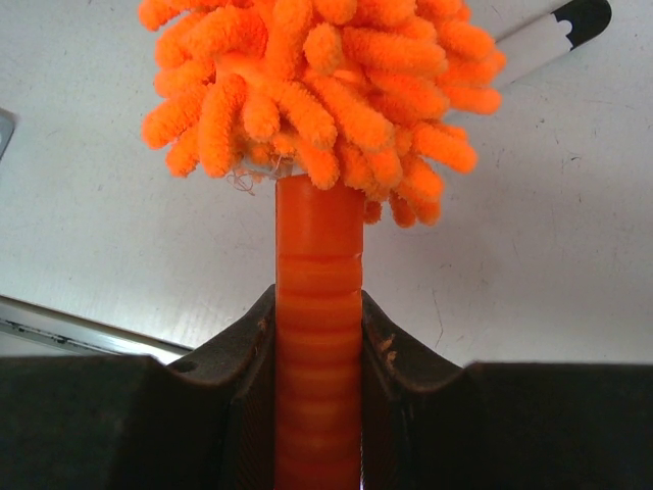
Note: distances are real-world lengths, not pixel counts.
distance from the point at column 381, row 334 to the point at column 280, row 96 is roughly 6.1 cm
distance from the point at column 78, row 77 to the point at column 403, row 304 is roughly 27.0 cm
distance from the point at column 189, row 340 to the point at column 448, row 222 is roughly 18.8 cm
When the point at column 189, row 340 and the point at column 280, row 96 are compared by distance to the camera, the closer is the point at column 280, row 96.
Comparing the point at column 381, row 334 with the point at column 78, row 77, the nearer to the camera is the point at column 381, row 334.
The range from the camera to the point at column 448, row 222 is 26.6 cm.
